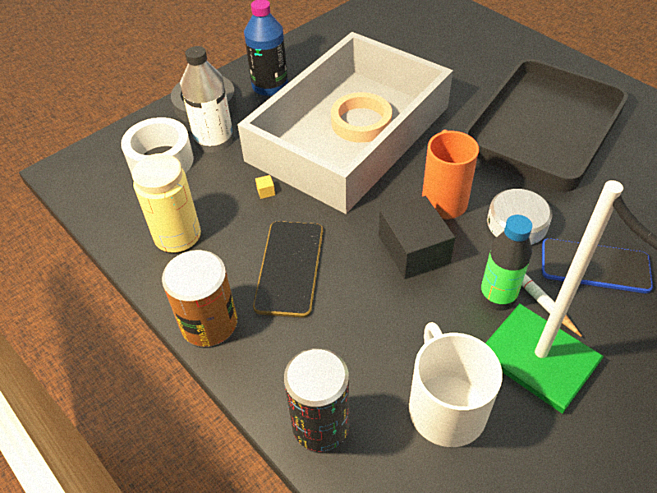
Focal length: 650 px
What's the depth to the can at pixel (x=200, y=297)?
about 0.739 m
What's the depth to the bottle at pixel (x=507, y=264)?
about 0.770 m
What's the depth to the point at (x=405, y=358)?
about 0.802 m
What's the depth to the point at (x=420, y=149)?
about 1.043 m
